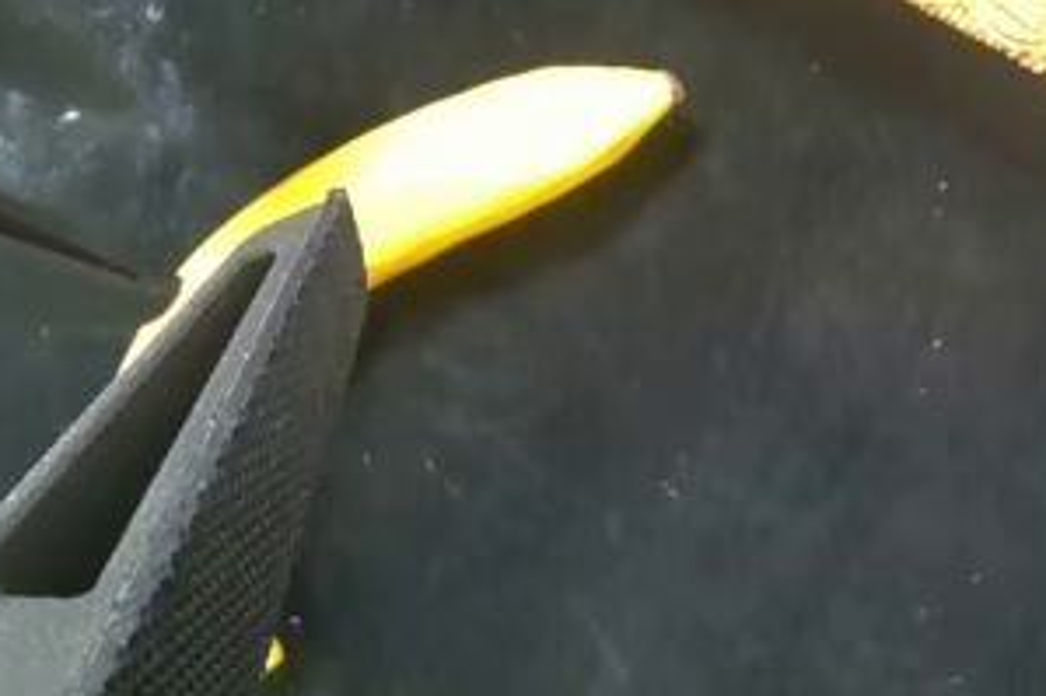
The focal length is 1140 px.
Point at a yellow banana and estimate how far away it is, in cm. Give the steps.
Location: (442, 173)
Opposite edges: (358, 137), (418, 260)
Size in the image = √((418 − 358)² + (260 − 137)²) = 137 px
Actual size ≈ 3.5 cm
Distance from the camera = focal length × actual size ÷ size in the image = 1140 × 3.5 ÷ 137 = 29.1 cm
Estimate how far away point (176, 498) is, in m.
0.088
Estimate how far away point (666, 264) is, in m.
0.298
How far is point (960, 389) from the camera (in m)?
0.285
